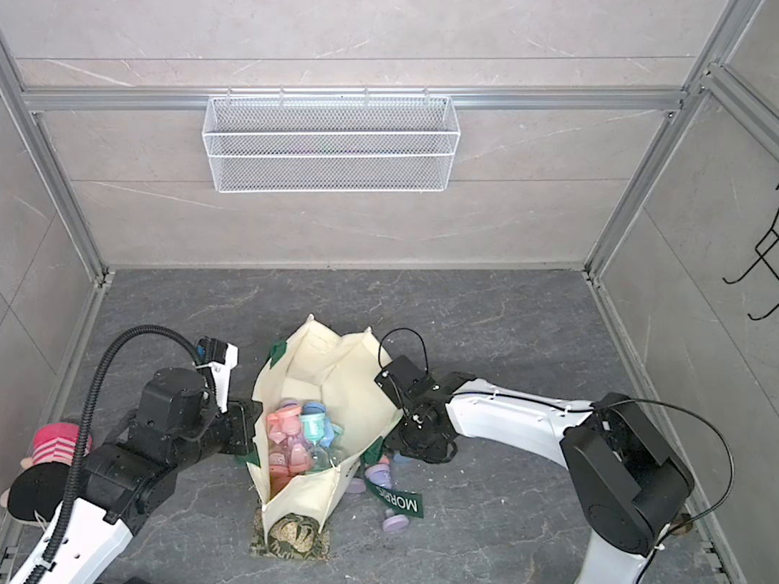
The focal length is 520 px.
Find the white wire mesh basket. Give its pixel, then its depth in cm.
(381, 152), 95.6 cm
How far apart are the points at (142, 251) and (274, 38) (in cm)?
59.8
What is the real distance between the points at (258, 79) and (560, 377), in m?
0.81
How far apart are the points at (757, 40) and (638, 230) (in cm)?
40.0
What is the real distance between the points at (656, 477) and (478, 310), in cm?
68.2
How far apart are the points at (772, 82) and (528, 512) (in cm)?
77.1
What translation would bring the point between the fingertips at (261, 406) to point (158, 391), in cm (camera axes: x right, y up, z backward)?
-8.1, 5.5, 21.6
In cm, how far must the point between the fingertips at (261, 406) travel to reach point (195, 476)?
26.2
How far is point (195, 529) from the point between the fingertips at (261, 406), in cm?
27.2
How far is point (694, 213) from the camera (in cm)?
96.6
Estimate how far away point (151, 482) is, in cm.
51.4
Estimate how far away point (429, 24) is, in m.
0.85
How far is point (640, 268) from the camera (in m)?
1.14
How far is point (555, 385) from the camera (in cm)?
103.6
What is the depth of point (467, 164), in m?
1.06
